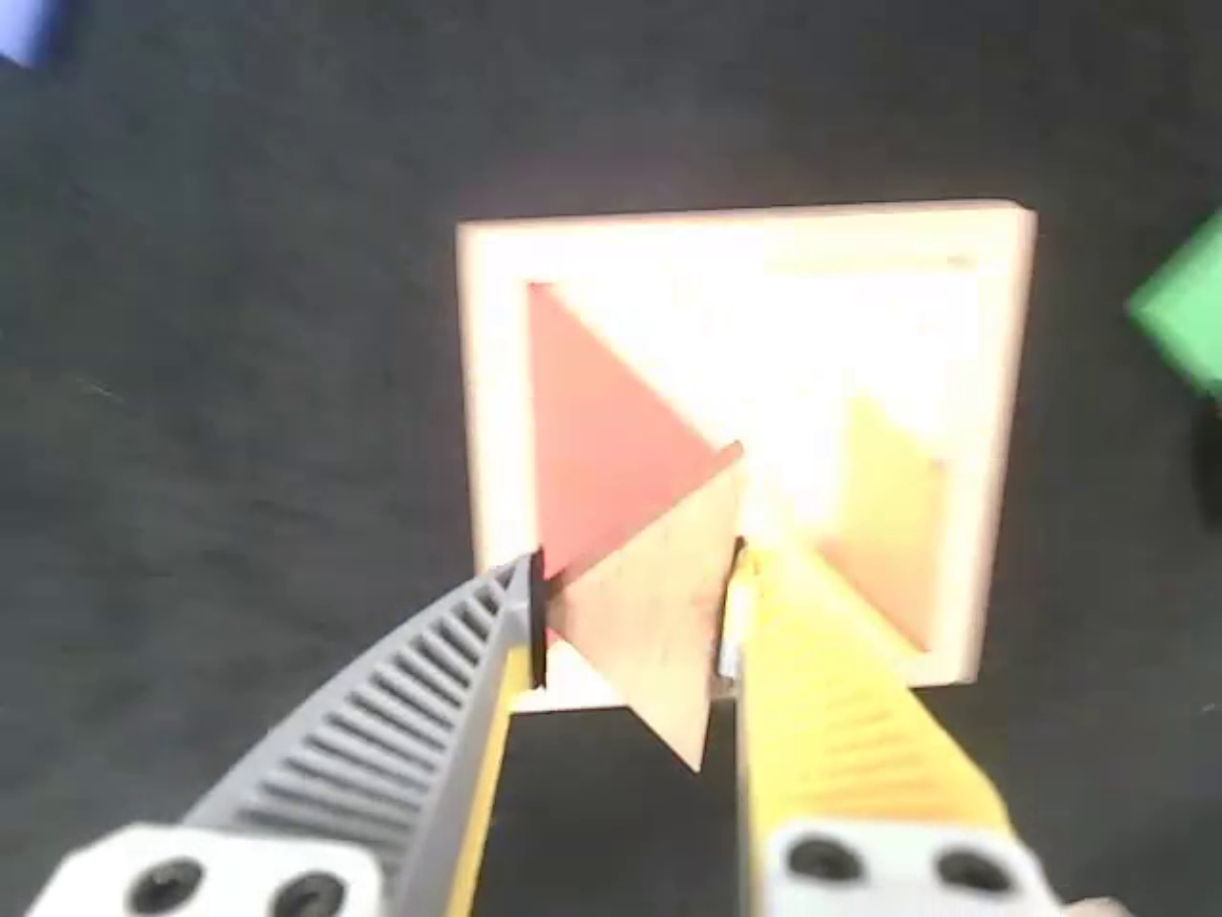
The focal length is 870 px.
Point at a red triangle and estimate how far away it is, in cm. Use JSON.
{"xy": [617, 457], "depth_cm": 19.8}
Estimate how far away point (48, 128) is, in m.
0.180
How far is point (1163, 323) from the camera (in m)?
0.195
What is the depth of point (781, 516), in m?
0.208
